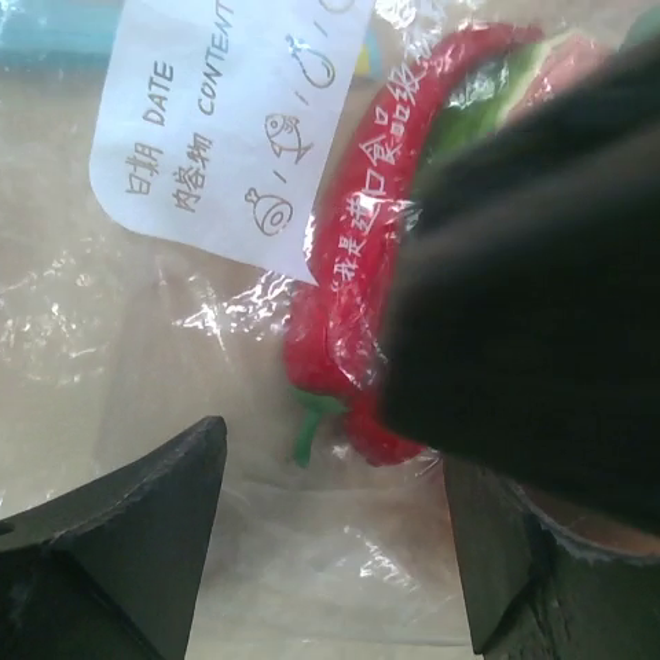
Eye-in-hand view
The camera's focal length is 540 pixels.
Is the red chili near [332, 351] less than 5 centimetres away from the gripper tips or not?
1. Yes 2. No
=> 1
